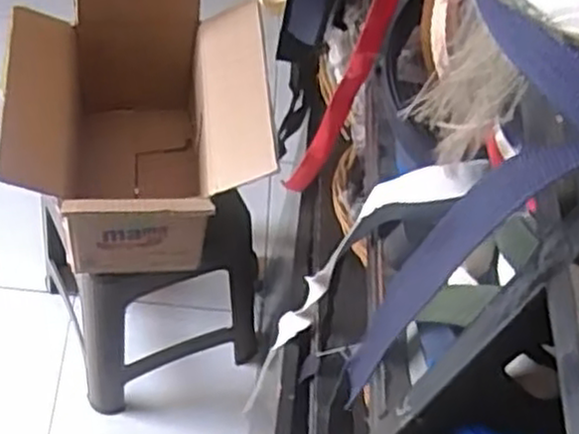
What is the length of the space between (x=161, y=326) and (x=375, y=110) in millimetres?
1013

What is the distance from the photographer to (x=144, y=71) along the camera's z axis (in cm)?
111.1

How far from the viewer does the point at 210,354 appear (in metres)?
1.436

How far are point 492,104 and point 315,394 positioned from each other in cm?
49.5

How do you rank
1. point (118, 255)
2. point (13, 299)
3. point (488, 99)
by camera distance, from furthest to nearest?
point (13, 299), point (118, 255), point (488, 99)

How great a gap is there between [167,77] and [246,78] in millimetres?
203

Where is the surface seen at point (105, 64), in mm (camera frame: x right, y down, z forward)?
(-278, -229, 1086)

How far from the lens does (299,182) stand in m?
0.820

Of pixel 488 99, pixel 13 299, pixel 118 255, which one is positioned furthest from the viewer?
pixel 13 299

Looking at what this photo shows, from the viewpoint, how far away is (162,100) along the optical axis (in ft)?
3.810

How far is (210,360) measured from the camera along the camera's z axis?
4.724ft

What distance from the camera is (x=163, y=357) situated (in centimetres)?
130.4

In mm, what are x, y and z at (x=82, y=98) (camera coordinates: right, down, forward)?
(-329, -188, 1138)

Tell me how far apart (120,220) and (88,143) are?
29.0cm

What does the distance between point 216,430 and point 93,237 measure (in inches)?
23.96

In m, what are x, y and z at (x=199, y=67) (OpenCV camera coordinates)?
(-0.132, -0.209, 1.042)

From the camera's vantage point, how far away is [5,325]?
4.892ft

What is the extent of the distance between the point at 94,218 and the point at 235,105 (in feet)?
0.777

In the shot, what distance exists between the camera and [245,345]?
149.0cm

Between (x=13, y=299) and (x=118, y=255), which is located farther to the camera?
(x=13, y=299)

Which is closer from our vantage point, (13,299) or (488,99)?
(488,99)

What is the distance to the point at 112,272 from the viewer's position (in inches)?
39.90
